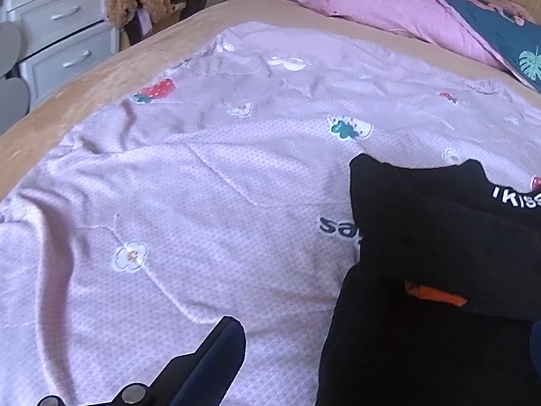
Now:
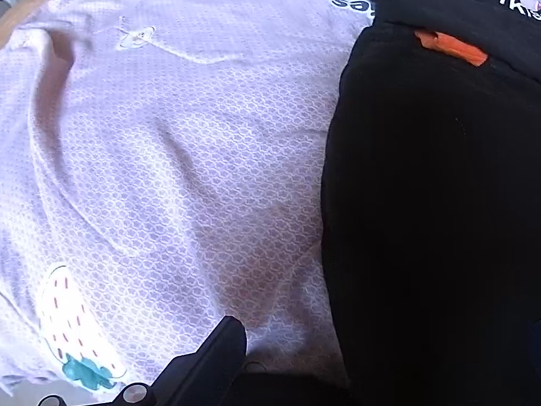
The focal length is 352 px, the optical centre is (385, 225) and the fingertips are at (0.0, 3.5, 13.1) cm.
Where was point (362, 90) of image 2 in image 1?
[343, 372]
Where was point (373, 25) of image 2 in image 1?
[358, 265]
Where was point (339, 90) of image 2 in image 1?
[319, 375]
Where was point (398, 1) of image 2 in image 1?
[385, 232]
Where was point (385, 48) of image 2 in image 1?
[367, 311]
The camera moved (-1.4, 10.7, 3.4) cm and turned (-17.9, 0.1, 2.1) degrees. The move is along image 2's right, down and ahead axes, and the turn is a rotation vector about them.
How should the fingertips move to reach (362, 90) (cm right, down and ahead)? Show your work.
Same point in image 1: (343, 372)
Lens distortion: too large to triangulate
Estimated depth ≈ 18.0 cm
Right of the camera ≈ -1.2 cm
Down from the camera ≈ -7.3 cm
Offset = (right, down, depth) - fingertips = (-1.2, -7.3, 18.0) - (0.0, 3.5, 13.1) = (-1.2, -10.8, 4.9) cm
If I closed now, would that point be between the fingertips? no
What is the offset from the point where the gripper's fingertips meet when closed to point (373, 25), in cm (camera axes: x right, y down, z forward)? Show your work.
Same point in image 1: (358, 265)
Lens distortion: too large to triangulate
Estimated depth ≈ 23.9 cm
Right of the camera ≈ -1.0 cm
Down from the camera ≈ -15.3 cm
Offset = (right, down, depth) - fingertips = (-1.0, -15.3, 23.9) - (0.0, 3.5, 13.1) = (-1.0, -18.8, 10.8) cm
If I closed now, would that point be between the fingertips? no
